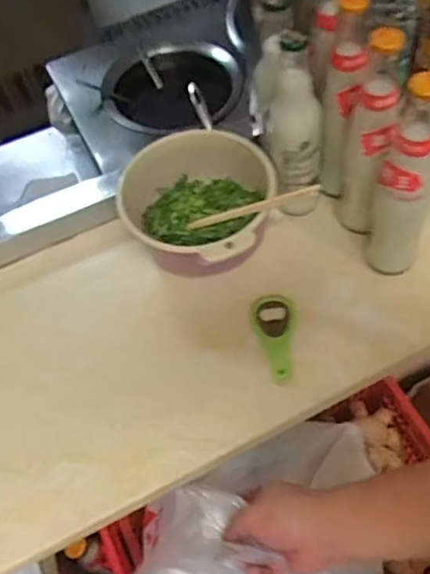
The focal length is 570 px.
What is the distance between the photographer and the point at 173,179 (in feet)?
2.291

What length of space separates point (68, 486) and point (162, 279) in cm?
23.6

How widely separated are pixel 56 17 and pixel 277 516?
5.970 ft

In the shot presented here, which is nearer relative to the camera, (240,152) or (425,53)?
(425,53)

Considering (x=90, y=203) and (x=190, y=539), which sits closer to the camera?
(x=190, y=539)

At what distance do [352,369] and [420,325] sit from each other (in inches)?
3.82

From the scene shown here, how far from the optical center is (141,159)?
2.184ft

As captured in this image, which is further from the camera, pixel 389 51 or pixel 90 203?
pixel 90 203

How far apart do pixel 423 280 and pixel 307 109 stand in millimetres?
219

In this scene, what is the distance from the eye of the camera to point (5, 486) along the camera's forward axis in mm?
552

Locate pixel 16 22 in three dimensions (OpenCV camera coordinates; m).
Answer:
(-0.588, -0.789, 1.885)

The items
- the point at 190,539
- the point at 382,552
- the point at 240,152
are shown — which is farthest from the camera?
the point at 240,152

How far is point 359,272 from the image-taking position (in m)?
0.625

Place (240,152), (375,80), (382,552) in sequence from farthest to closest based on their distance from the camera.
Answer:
(240,152), (375,80), (382,552)

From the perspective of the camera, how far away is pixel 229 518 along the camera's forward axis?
0.560 metres

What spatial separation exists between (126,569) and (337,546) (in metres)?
0.321

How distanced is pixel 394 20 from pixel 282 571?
22.23 inches

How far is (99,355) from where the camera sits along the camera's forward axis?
61.7cm

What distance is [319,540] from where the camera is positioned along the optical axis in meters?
0.475

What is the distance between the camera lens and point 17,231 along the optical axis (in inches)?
26.78

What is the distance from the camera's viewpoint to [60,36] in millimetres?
1962

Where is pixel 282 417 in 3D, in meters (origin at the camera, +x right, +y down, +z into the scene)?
(0.067, 0.128, 0.549)

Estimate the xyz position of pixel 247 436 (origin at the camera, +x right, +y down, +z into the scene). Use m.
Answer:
(0.031, 0.144, 0.541)
